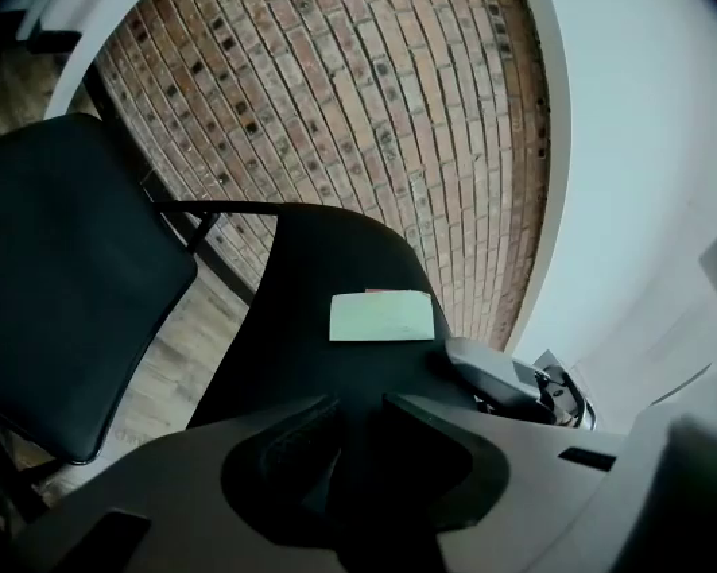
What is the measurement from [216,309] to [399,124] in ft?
3.04

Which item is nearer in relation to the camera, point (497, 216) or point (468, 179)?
point (468, 179)

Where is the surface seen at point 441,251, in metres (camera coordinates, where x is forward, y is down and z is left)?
(0.796, -0.146, -0.339)

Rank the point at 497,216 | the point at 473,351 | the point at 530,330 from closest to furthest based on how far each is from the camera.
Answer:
1. the point at 473,351
2. the point at 497,216
3. the point at 530,330

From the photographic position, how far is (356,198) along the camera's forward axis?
25.29 inches

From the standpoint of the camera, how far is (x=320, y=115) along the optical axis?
47.0 cm

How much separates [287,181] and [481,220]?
71.3cm

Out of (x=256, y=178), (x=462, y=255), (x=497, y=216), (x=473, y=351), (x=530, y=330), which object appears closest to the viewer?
(x=473, y=351)

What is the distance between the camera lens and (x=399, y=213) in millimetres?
684

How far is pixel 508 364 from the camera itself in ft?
0.35

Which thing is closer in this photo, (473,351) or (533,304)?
(473,351)

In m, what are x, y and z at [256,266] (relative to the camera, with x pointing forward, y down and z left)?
(0.793, -0.086, 0.421)

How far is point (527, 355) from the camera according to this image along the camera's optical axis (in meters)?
1.25

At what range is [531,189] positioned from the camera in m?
0.61

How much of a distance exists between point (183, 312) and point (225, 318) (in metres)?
0.19

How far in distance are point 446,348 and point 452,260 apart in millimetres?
809

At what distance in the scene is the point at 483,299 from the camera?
1.01 m

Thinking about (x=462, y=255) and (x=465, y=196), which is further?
(x=462, y=255)

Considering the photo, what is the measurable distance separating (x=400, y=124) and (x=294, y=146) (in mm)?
313

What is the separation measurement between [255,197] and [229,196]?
94 millimetres

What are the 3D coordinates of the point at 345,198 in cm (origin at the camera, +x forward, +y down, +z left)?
(64.1, -28.8, 4.2)

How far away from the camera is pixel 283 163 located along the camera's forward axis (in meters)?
0.55

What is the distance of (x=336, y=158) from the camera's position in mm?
555
